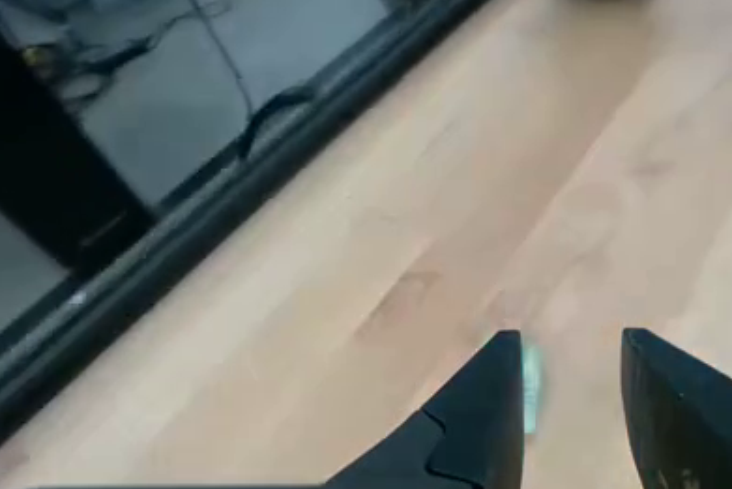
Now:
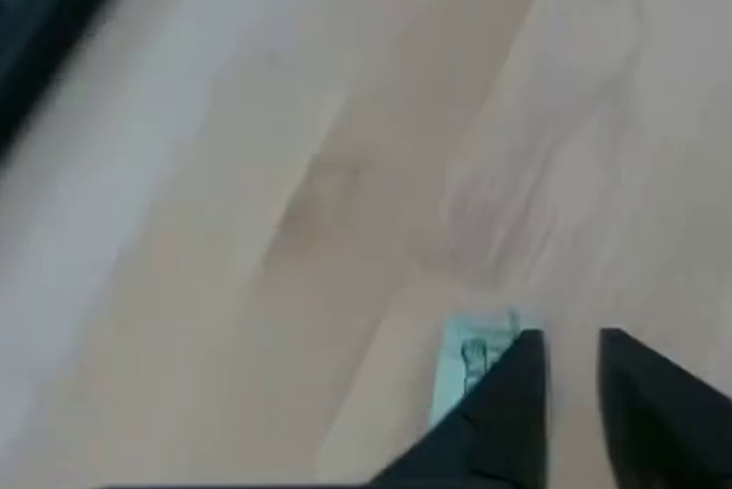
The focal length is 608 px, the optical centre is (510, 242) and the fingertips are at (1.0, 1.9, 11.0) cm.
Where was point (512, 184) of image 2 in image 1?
[523, 301]
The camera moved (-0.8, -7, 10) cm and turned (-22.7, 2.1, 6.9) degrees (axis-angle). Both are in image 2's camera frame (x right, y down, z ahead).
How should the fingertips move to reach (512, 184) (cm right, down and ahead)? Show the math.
In image 1: (523, 301)
Lens distortion: small
Corrected for the turn = (523, 301) rotated by (22.7, -2.1, -6.9) degrees = (493, 54)
Parallax in y = 54 - 184 = -130 px
Pixels from centre = 54 - 242 = -188 px
Depth = (focal length * move down - pixels from centre * move ahead) / parallax = (608 * (-7) - (-188) * 10) / (-130) = (-4256 - (-1880)) / (-130) = -2376 / (-130) = 18.3 cm
Right of the camera = (x - centre x) * depth / focal length = (512 - 510) * 18.3 / 608 = 0.1 cm
Down from the camera = (y - centre y) * depth / focal length = (184 - 242) * 18.3 / 608 = -1.7 cm
From the fingertips = (right, down, depth) - fingertips = (0.1, -1.7, 18.3) - (1.0, 1.9, 11.0) = (-0.9, -3.6, 7.3) cm
Would closing now pinch that exact spot? no
